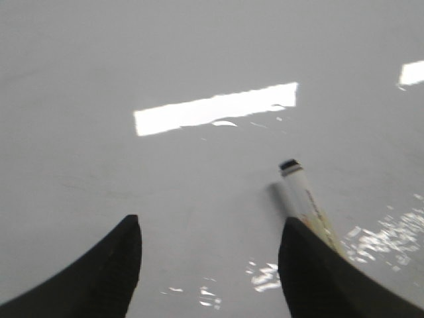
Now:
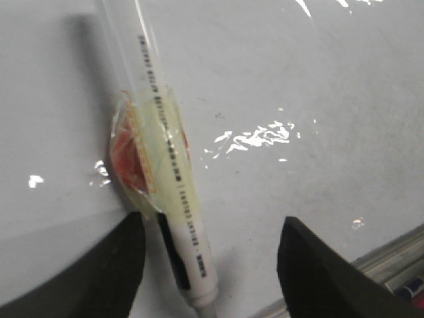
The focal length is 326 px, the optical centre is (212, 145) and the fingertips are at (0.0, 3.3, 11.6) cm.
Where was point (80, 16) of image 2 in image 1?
[274, 184]
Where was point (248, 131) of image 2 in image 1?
[369, 224]
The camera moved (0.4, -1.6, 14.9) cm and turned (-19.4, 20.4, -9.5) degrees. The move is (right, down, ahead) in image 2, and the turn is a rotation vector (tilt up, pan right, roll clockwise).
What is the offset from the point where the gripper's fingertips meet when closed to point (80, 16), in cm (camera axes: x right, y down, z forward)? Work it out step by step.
In image 1: (274, 184)
Lens distortion: small
Without the rotation = (274, 184) rotated by (19.4, -20.4, 9.5) degrees = (158, 72)
Shift in x = 158 - 80 = 78 px
Pixels from centre = 158 - 212 = -54 px
Depth = (focal length * move right - pixels from centre * move ahead) / shift = (326 * 0.4 - (-54) * 14.9) / 78 = (130.4 - (-804.6)) / 78 = 935 / 78 = 12.0 cm
Right of the camera = (x - centre x) * depth / focal length = (80 - 212) * 12.0 / 326 = -4.9 cm
Down from the camera = (y - centre y) * depth / focal length = (16 - 145) * 12.0 / 326 = -4.7 cm
From the fingertips = (right, down, depth) - fingertips = (-4.9, -4.7, 12.0) - (0.0, 3.3, 11.6) = (-4.9, -8.0, 0.4) cm
Between the fingers? no
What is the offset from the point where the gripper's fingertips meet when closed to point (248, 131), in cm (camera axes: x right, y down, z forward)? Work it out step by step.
In image 1: (369, 224)
Lens distortion: small, but the parallax is too slight for a reliable depth
Depth ≈ 16.7 cm
Right of the camera = (x - centre x) * depth / focal length = (248 - 212) * 16.7 / 326 = 1.8 cm
Down from the camera = (y - centre y) * depth / focal length = (131 - 145) * 16.7 / 326 = -0.7 cm
From the fingertips = (right, down, depth) - fingertips = (1.8, -0.7, 16.7) - (0.0, 3.3, 11.6) = (1.8, -4.0, 5.1) cm
Between the fingers? no
